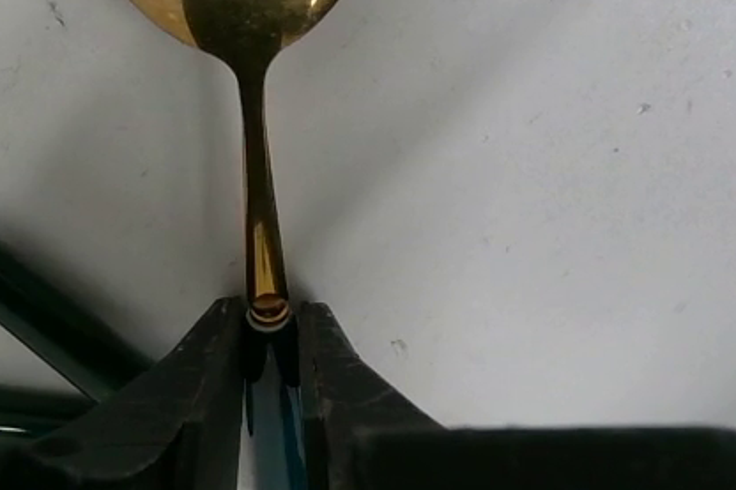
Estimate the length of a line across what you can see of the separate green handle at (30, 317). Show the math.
Actual size ≈ 1.2 cm
Edge pixels: (16, 335), (54, 289)
Size in the image = √((54 - 16)² + (335 - 289)²) = 60 px
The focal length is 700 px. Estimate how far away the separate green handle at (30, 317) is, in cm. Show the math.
Distance from the camera = focal length × actual size / size in the image = 700 × 1.2 / 60 = 14.0 cm
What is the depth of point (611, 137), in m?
0.127
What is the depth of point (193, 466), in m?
0.076
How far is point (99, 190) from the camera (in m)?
0.128
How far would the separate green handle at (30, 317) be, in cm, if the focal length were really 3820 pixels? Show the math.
Distance from the camera = focal length × actual size / size in the image = 3820 × 1.2 / 60 = 76.4 cm
